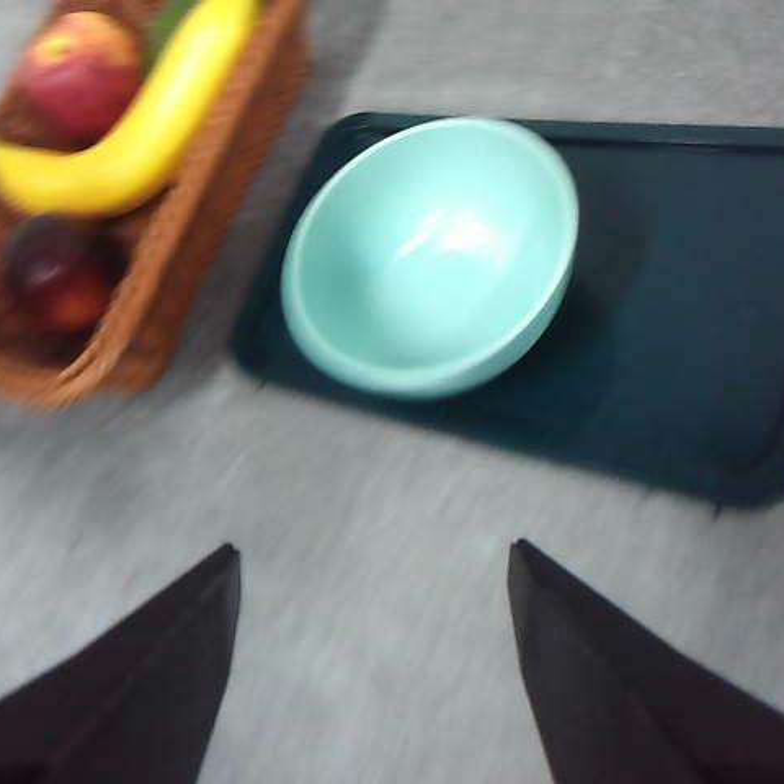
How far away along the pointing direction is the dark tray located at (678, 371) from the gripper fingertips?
about 174 mm
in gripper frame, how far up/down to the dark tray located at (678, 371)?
down 28 mm
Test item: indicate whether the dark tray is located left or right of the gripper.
right
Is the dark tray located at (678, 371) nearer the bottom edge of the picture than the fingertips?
no
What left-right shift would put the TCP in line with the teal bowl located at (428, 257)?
right 27 mm
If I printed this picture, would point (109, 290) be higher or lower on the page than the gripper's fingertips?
higher
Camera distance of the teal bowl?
about 352 mm
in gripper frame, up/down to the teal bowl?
up 4 mm
